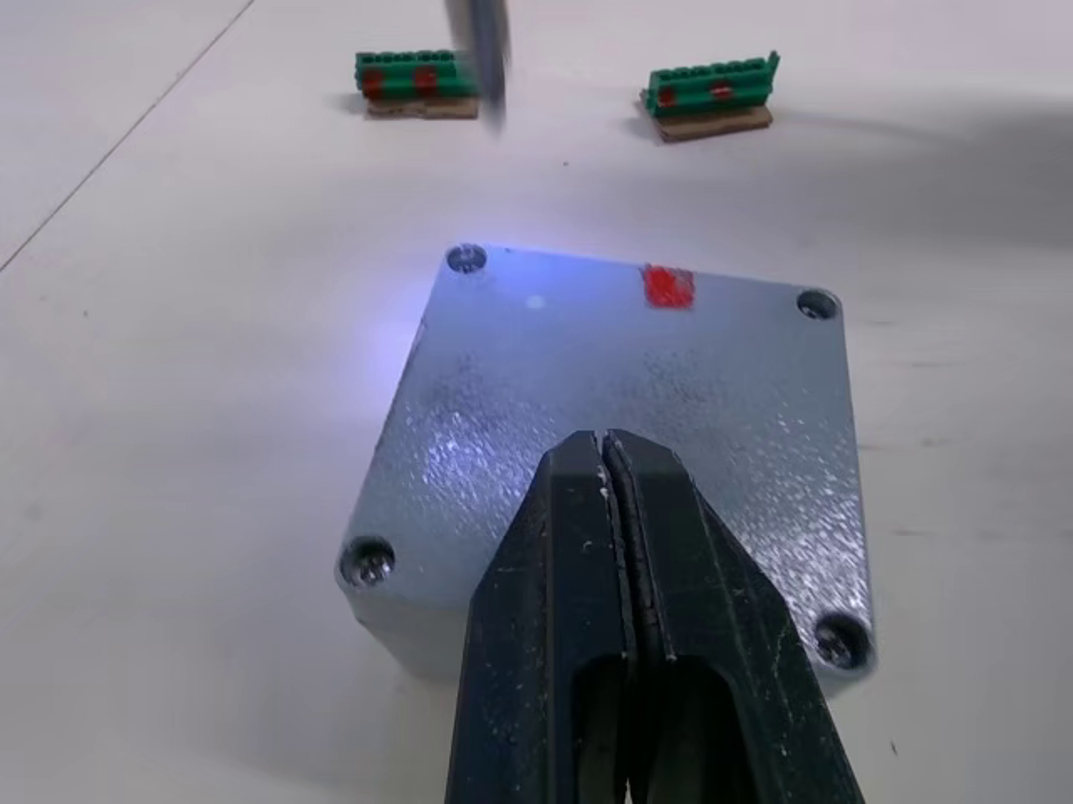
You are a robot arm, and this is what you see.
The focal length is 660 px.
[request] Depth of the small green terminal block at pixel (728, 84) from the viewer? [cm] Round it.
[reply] 23 cm
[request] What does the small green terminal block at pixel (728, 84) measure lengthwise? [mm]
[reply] 46 mm
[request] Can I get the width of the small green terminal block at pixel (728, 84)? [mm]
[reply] 15 mm
